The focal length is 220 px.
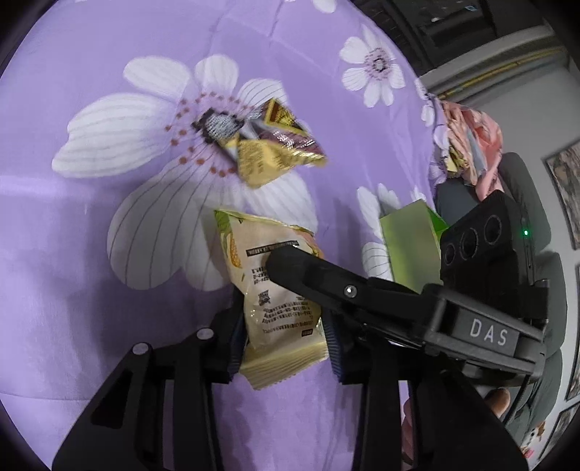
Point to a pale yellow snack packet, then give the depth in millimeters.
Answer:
[279, 308], 101 millimeters

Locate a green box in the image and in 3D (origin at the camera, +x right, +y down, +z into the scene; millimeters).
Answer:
(409, 239), at (153, 3, 257)

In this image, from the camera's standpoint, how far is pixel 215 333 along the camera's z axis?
7.7 centimetres

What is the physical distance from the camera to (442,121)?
575 millimetres

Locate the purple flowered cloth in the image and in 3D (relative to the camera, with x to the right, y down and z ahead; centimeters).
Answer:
[108, 271], at (-9.0, 1.7, 8.2)

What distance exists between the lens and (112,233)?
0.09 m

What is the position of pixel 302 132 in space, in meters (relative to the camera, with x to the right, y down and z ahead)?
(0.009, -0.074, 0.144)

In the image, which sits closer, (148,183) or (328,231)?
(148,183)

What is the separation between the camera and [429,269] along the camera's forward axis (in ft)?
0.75

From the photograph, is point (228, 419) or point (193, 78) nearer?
point (228, 419)

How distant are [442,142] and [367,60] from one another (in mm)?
421

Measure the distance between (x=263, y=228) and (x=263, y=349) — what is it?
59 mm

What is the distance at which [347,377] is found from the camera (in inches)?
2.47

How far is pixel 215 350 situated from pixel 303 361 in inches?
2.20

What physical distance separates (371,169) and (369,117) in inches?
7.83

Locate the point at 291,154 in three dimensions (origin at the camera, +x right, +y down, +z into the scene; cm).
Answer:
(0.1, -5.6, 14.4)

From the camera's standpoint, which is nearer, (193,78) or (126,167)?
(126,167)

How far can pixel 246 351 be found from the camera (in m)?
0.10

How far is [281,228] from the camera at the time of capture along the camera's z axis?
11.2cm

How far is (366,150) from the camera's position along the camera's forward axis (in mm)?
371
